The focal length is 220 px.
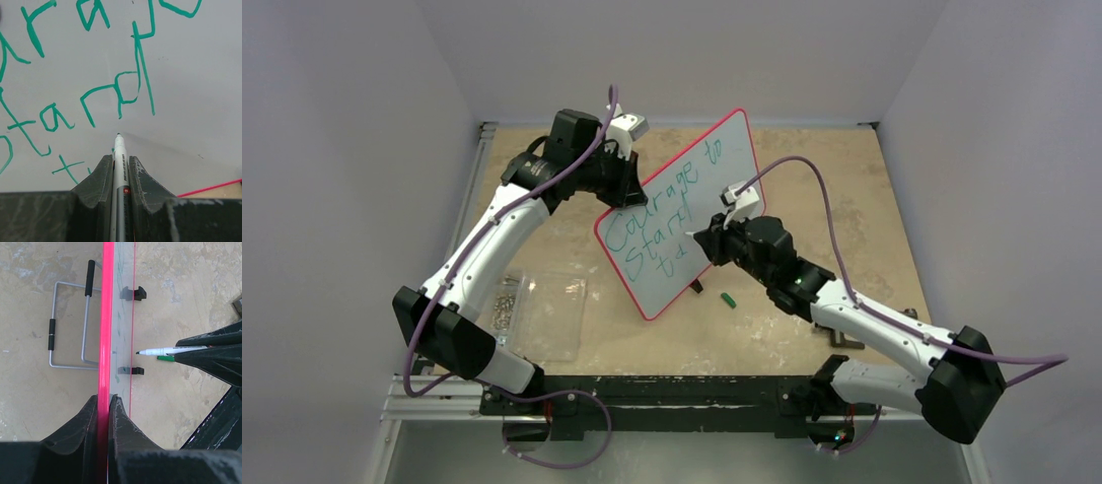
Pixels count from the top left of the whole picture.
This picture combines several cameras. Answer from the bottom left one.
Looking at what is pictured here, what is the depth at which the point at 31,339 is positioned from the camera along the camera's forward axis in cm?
36.9

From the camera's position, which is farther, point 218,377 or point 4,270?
point 4,270

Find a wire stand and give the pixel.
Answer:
[52, 335]

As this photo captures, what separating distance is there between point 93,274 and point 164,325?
0.581ft

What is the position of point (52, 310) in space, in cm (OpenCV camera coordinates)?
(-12.2, -9.2, 38.1)

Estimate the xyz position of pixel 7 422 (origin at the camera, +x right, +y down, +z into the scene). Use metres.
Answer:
(-0.188, 0.099, 0.351)

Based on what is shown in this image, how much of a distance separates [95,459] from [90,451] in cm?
1.4

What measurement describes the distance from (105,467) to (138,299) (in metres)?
0.42

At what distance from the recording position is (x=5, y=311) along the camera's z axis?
1.168 ft

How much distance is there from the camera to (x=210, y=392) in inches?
19.57

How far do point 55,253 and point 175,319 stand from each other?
0.27 meters

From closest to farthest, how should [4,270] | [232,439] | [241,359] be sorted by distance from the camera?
[241,359] < [4,270] < [232,439]

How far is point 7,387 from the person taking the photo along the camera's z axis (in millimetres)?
353

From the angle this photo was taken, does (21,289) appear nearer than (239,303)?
Yes

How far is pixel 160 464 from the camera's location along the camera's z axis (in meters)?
0.03

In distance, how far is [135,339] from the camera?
437 millimetres

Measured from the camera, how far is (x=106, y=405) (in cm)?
11.3

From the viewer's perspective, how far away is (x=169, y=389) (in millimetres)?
461
